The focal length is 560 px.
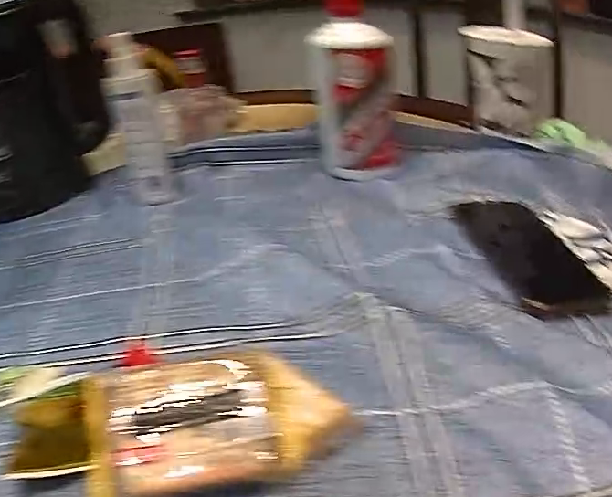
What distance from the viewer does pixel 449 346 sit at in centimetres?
32.1

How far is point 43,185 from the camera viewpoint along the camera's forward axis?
55.4 centimetres

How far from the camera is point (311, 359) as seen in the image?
12.63 inches

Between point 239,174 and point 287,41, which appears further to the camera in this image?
point 287,41

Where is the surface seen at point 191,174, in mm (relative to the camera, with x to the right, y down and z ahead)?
(-116, -79, 582)

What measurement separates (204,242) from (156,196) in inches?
4.41

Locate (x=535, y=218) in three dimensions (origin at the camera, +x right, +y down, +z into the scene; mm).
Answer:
(200, -36, 460)

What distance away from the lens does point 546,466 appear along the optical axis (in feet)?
0.809

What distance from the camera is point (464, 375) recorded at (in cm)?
30.2

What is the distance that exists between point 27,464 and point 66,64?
47.2cm

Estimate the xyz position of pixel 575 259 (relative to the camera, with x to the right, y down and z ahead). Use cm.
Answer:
(21.1, -0.5, 40.3)

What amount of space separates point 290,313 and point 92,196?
1.063ft

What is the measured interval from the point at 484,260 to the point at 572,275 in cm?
6.9

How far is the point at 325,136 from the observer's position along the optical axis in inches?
21.69

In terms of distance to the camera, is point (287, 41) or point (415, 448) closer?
point (415, 448)

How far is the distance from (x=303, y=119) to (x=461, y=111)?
23.7 centimetres

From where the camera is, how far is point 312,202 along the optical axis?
50.9cm

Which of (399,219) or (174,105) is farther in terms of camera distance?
(174,105)

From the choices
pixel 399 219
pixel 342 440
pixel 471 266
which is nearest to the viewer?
pixel 342 440

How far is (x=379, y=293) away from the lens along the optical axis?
0.374 meters

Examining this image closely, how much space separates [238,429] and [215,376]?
0.103ft

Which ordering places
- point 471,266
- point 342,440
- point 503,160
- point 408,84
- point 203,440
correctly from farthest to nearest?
point 408,84 → point 503,160 → point 471,266 → point 342,440 → point 203,440

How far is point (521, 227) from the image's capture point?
445 mm
